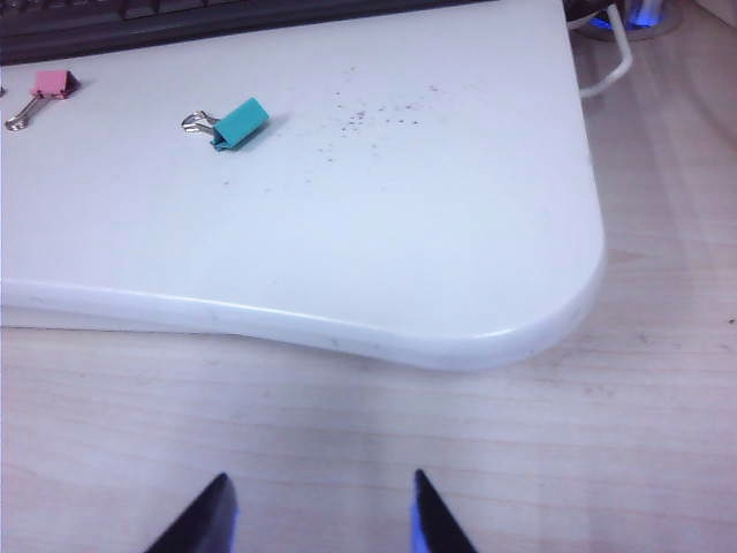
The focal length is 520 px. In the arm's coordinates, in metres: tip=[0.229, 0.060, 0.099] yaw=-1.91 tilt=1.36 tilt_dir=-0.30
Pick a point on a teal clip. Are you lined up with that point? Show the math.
Teal clip: at (228, 131)
Going straight down, the gripper lands: below the picture
Offset right in the picture ≈ -0.065 m
Offset up in the picture ≈ 0.171 m
Picture right, in the arm's axes = (cos(yaw), sin(yaw)) = (cos(-1.91), sin(-1.91)) = (-0.333, -0.943)
Picture up, in the arm's axes = (-sin(yaw), cos(yaw)) = (0.943, -0.333)
Move = offset right * picture right + offset up * picture up = -0.065 * (-0.333, -0.943) + 0.171 * (0.943, -0.333) = (0.183, 0.004) m
New position = tip + move = (0.229, 0.060) + (0.183, 0.004) = (0.412, 0.064) m
Distance to move = sqrt(0.183^2 + 0.004^2) = 0.183 m
Lined up (within 0.02 m)? 0.183 >= 0.02, so no
